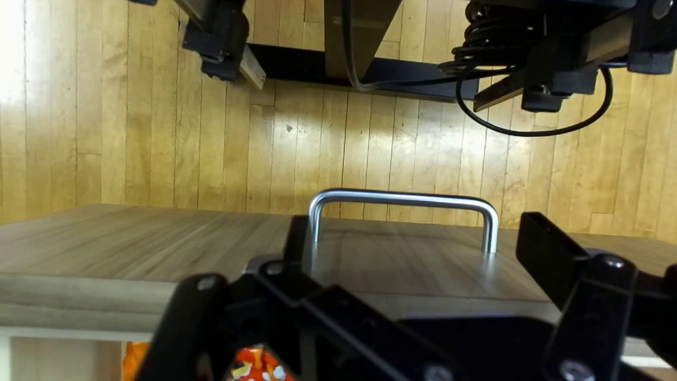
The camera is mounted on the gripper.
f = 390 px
From where this photo was taken, how far away is pixel [14, 263]?
about 15.0 cm
What's the camera depth reading for pixel [101, 291]?
about 14.1 cm
How far off is pixel [568, 358] from whoever took this picture?
about 7.3 cm
Is pixel [34, 267] less than 25 cm away from where the picture was taken? Yes or no?
yes
What depth would a depth sensor at the camera report for pixel [288, 36]?
about 85.4 cm
